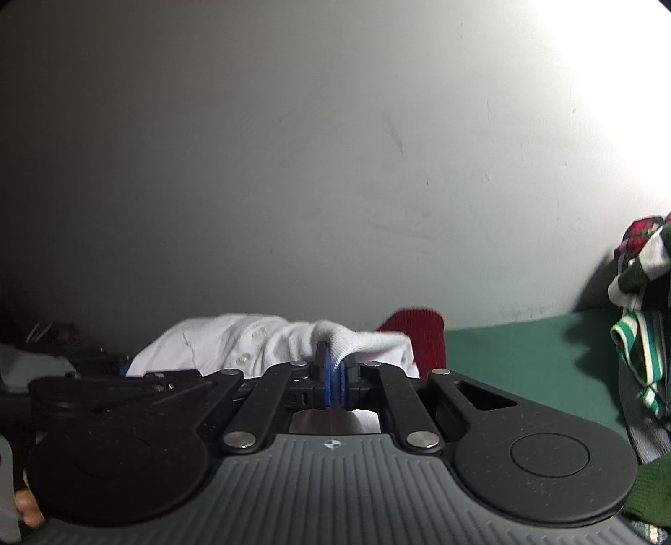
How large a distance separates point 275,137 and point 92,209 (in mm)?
335

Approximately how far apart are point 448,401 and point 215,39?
33.6 cm

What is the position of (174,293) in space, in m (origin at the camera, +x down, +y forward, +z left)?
(0.030, 0.421, 0.235)

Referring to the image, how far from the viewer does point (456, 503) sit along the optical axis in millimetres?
37

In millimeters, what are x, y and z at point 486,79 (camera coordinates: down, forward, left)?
(-166, 207, -130)

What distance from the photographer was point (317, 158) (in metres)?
0.280

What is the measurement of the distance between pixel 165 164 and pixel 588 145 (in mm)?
452

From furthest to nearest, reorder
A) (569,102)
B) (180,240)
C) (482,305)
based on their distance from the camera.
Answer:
(180,240) → (482,305) → (569,102)

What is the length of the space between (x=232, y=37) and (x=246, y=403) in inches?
12.13

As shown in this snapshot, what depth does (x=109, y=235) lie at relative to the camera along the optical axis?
393 millimetres

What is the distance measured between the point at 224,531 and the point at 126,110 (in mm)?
415

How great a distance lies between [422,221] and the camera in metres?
0.292

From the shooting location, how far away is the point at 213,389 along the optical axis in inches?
3.06

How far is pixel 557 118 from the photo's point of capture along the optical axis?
0.673 feet

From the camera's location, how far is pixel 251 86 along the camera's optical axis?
252mm

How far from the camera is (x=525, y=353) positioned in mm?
285

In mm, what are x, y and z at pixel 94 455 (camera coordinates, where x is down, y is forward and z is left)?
(35, 40, 46)

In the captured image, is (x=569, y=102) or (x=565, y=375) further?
(x=565, y=375)

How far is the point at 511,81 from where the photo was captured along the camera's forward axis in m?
0.201

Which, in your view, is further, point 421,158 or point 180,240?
point 180,240

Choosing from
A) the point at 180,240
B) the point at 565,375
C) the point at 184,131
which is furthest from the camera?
the point at 180,240

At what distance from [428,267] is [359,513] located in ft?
0.973

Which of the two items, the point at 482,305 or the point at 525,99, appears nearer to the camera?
the point at 525,99
